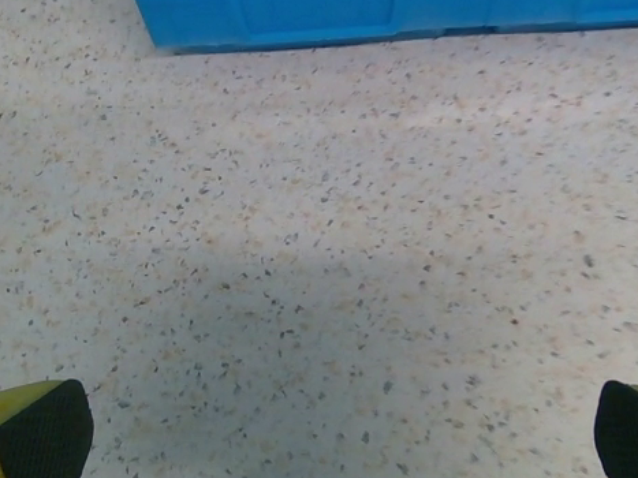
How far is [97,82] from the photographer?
10.55 inches

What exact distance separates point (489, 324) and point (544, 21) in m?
0.145

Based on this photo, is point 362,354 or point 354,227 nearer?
point 362,354

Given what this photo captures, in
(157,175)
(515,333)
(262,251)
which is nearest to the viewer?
(515,333)

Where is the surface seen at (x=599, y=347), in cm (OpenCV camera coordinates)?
(10.3, 4.0, 19.3)

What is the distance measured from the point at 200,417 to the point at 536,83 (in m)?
0.210

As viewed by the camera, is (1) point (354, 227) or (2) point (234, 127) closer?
(1) point (354, 227)

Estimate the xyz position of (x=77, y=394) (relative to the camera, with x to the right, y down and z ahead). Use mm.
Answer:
(-41, 26, 91)

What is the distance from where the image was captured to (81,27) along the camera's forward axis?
0.287 m

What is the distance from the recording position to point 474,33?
0.268 meters

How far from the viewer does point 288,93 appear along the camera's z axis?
0.257m

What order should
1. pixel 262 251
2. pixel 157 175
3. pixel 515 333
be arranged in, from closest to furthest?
pixel 515 333 → pixel 262 251 → pixel 157 175

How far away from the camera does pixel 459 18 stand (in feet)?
0.765

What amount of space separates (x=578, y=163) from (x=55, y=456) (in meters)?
0.222

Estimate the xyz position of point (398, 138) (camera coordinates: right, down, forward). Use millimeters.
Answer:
(36, -46, 241)

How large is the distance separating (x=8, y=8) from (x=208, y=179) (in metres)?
0.175

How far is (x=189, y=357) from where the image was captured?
0.201 meters

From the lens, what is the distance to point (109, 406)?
0.195 m

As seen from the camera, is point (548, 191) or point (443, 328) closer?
point (443, 328)

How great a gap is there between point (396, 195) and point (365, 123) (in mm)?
42

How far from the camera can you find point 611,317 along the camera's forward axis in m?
0.197

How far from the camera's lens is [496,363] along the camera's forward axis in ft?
0.632

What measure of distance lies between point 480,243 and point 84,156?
18.2cm
